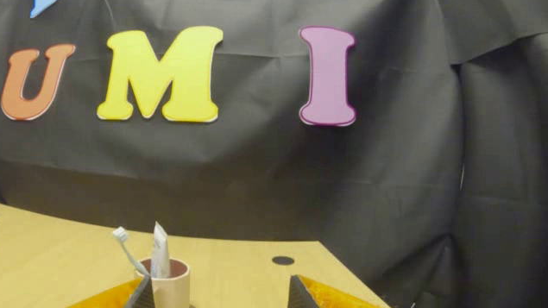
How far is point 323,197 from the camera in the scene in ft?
2.215

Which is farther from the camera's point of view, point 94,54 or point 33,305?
point 94,54

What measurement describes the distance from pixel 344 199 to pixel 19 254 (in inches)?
30.00

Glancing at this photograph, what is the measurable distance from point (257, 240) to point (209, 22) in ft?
2.318

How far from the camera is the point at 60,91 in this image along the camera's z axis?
62.2 cm

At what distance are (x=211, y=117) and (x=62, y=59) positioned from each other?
53.2 centimetres

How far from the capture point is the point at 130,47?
0.672m

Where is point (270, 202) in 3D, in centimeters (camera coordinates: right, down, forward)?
(-0.7, 13.8, 69.2)

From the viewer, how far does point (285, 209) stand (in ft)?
2.261

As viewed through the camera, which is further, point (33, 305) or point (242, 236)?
point (242, 236)

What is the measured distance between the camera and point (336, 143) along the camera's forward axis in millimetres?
661

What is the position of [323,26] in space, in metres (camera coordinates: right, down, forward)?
(0.144, -0.381, 0.661)

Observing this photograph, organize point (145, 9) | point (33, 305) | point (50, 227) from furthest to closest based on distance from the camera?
point (145, 9) → point (50, 227) → point (33, 305)

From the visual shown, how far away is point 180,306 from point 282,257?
32.0 centimetres

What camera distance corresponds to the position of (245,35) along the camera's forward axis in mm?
699

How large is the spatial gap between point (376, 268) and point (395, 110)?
1.527 ft

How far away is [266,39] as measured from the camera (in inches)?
27.19

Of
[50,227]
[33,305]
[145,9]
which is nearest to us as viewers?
[33,305]

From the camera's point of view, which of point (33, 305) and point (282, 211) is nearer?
point (33, 305)

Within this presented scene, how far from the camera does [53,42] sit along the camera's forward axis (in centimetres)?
61.4

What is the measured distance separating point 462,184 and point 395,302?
0.415 m

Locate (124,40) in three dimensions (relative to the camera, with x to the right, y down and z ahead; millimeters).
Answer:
(-424, -389, 668)

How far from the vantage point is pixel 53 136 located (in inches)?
24.04
